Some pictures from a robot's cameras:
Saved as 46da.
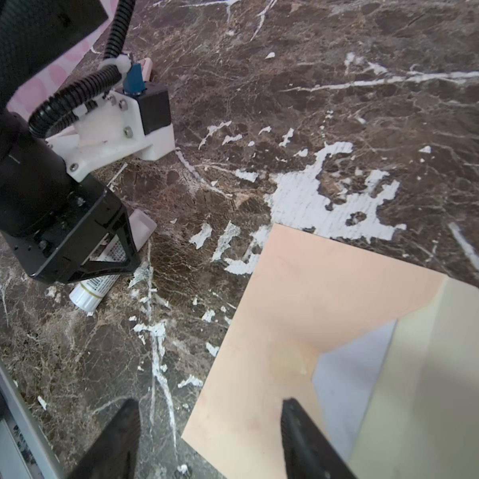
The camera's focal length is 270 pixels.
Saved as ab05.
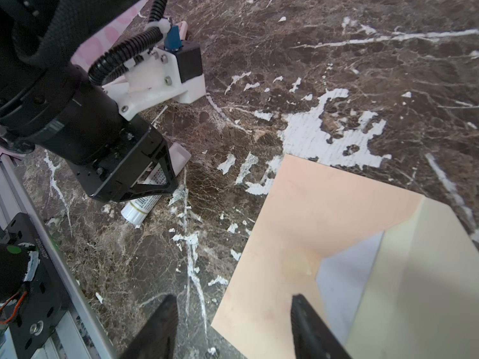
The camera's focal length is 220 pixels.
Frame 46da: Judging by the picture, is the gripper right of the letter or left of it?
left

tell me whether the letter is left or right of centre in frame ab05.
right

